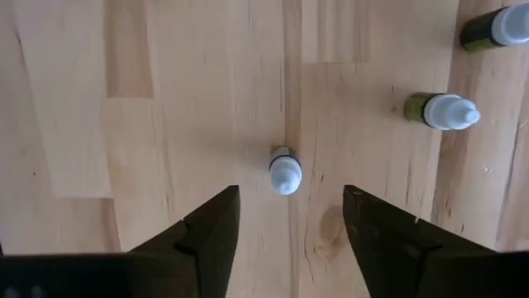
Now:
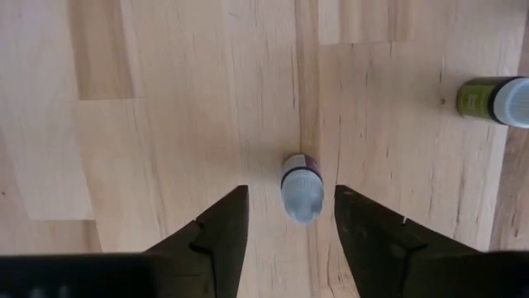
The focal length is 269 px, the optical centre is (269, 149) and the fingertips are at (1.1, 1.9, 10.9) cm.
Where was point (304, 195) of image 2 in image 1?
[287, 176]
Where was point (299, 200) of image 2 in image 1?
[283, 180]
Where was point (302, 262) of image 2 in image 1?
[284, 233]
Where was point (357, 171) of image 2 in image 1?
[329, 162]
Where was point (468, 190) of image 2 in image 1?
[414, 179]
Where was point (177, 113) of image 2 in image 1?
[187, 111]
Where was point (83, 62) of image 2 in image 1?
[113, 66]
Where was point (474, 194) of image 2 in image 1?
[419, 182]
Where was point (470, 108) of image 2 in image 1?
[412, 115]
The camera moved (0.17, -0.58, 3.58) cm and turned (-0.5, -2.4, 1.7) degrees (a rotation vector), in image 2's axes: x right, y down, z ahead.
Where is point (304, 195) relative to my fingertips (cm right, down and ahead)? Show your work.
In image 1: (287, 176)
Lens distortion: small
With the camera's turn undone = (287, 176) rotated by (0.5, 2.4, -1.7) degrees = (299, 173)
Parallax in y = 173 - 195 = -22 px
Pixels from centre = 173 - 149 = 24 px
Depth = (focal length * move down - pixels from centre * move ahead) / parallax = (269 * (-0.58) - 24 * 3.58) / (-22) = (-156.02 - 85.92) / (-22) = -241.94 / (-22) = 11.0 cm
Right of the camera = (x - centre x) * depth / focal length = (304 - 269) * 11.0 / 269 = 1.4 cm
Down from the camera = (y - centre y) * depth / focal length = (195 - 149) * 11.0 / 269 = 1.9 cm
Offset = (right, down, depth) - fingertips = (1.4, 1.9, 11.0) - (1.1, 1.9, 10.9) = (0.3, 0.0, 0.1) cm
Between the fingers? yes
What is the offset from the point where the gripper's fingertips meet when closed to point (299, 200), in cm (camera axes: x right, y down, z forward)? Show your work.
In image 1: (283, 180)
Lens distortion: small
With the camera's turn undone = (283, 180) rotated by (0.5, 2.4, -1.7) degrees = (295, 177)
Parallax in y = 177 - 200 = -23 px
Pixels from centre = 177 - 149 = 28 px
Depth = (focal length * move down - pixels from centre * move ahead) / parallax = (269 * (-0.58) - 28 * 3.58) / (-23) = (-156.02 - 100.24) / (-23) = -256.26 / (-23) = 11.1 cm
Right of the camera = (x - centre x) * depth / focal length = (299 - 269) * 11.1 / 269 = 1.2 cm
Down from the camera = (y - centre y) * depth / focal length = (200 - 149) * 11.1 / 269 = 2.1 cm
Offset = (right, down, depth) - fingertips = (1.2, 2.1, 11.1) - (1.1, 1.9, 10.9) = (0.1, 0.2, 0.2) cm
Between the fingers? yes
